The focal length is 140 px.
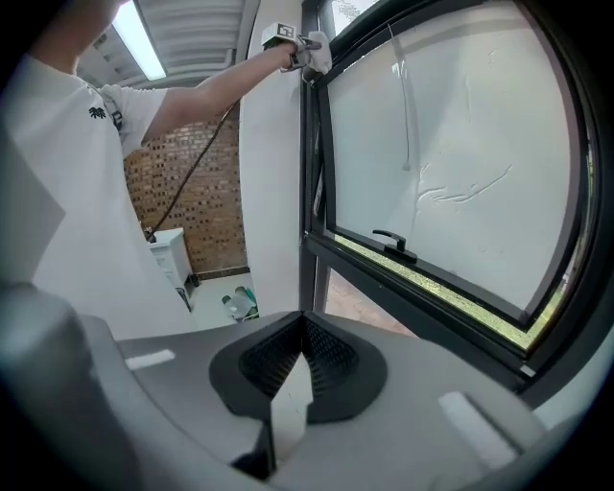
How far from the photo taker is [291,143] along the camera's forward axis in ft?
1.812

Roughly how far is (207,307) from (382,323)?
1789 mm

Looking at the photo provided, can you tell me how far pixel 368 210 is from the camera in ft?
1.579

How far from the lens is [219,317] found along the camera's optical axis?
46.45 inches

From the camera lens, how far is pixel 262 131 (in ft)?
1.624

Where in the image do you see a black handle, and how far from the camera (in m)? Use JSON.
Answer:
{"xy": [398, 244], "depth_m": 0.363}

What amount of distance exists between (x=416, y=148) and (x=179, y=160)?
78.50 inches

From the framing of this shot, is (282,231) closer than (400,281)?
No

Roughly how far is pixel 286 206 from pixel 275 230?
12.2 centimetres

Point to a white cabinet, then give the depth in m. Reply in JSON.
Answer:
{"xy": [171, 254], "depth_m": 1.087}

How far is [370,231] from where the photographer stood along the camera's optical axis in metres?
0.492

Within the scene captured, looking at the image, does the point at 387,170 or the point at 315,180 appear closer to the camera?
the point at 387,170

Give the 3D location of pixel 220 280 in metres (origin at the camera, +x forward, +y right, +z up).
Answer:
(1.716, -1.112, -0.485)

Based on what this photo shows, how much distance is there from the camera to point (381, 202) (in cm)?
42.5

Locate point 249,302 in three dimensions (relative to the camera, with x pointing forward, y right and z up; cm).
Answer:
(124.2, -50.9, -54.8)

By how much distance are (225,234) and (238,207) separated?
1.205 ft

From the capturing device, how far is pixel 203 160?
128.3cm

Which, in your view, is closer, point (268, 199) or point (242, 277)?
point (268, 199)

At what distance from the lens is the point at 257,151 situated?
0.518m
